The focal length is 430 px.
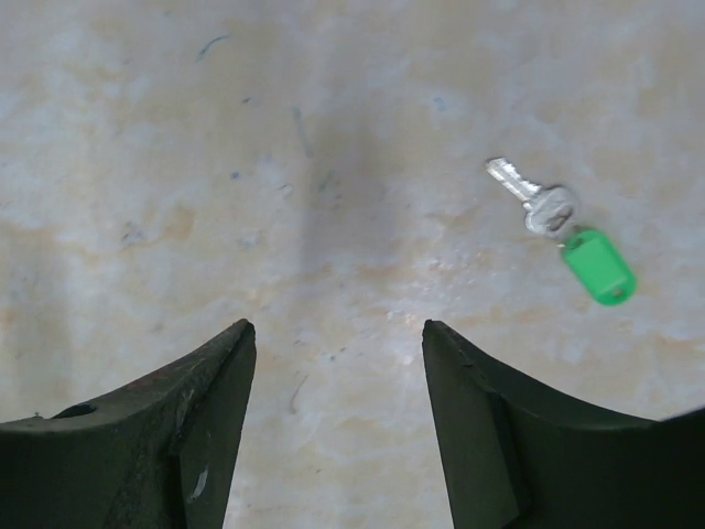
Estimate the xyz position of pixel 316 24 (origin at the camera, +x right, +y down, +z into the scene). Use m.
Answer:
(-0.016, -0.109, 0.192)

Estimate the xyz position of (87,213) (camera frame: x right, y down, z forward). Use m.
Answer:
(-0.133, -0.028, 0.215)

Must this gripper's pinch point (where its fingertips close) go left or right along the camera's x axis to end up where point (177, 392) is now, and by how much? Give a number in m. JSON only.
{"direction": "left", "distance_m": 0.030}

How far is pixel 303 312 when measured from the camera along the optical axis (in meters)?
0.230

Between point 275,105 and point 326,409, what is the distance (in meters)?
0.165

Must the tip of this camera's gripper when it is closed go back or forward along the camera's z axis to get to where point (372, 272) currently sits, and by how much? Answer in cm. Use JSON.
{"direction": "forward", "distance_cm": 7.6}

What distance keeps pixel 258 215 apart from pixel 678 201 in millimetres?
212

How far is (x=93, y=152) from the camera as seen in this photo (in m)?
0.207

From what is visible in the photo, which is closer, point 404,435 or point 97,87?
point 97,87

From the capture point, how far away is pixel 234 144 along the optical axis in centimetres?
20.7

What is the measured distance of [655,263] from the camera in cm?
22.4

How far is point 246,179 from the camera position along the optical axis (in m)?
0.211

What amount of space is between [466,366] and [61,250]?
0.217m

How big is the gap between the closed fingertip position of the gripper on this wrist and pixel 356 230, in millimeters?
80

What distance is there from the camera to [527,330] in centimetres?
23.4

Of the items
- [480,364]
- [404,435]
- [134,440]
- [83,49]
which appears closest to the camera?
[134,440]

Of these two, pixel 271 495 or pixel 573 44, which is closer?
pixel 573 44

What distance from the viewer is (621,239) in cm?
22.1

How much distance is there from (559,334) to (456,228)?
0.277 ft

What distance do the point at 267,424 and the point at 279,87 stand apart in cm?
18.2

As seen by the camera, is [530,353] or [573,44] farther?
[530,353]

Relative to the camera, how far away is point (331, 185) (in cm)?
21.2

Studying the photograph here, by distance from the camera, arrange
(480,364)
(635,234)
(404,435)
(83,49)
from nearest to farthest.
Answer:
(480,364) → (83,49) → (635,234) → (404,435)

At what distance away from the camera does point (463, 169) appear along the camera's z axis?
21.1 centimetres

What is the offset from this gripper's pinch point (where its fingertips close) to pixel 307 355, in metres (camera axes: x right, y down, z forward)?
(-0.021, 0.028, 0.088)

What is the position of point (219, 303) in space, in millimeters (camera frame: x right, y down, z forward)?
(-70, 19, 229)

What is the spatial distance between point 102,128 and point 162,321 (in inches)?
3.96
